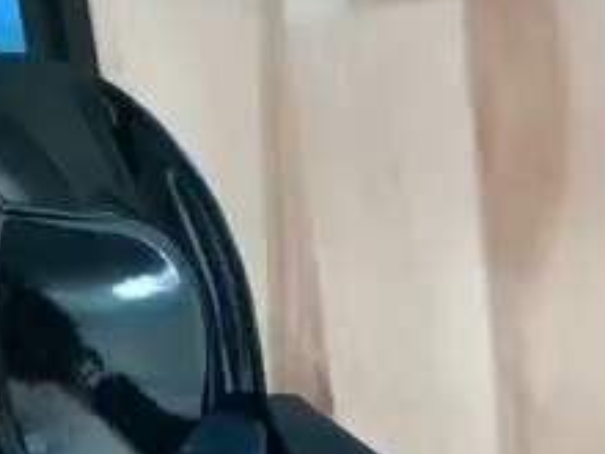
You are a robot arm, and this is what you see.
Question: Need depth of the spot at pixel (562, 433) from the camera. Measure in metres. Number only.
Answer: 0.24

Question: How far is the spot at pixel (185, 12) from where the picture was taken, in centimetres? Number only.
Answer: 23

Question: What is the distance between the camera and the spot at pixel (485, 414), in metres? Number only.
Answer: 0.24

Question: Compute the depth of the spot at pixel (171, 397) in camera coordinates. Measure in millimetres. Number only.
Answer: 120

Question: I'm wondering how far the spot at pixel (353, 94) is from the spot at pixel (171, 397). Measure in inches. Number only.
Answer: 5

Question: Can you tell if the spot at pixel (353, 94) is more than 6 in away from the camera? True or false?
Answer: true

